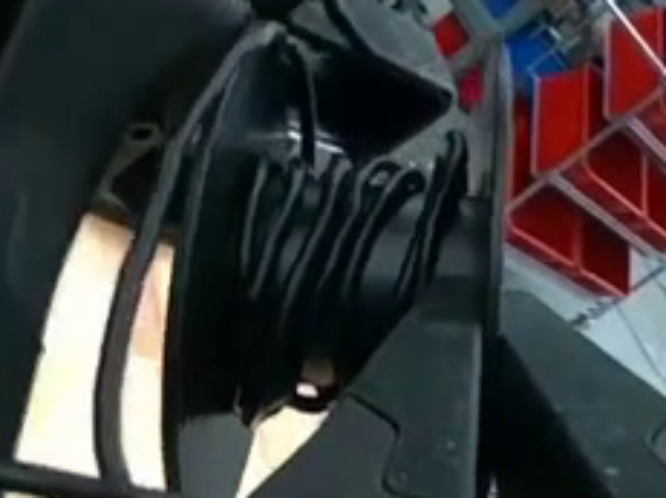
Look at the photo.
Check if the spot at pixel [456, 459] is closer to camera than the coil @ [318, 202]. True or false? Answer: true
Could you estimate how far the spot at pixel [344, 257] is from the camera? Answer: 0.121 meters or so.
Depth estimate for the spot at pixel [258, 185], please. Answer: It's 0.127 meters away.
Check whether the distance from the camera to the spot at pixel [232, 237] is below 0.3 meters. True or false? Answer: true
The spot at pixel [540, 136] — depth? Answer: That's 3.304 meters.
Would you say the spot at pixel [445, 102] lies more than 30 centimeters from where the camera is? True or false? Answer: false
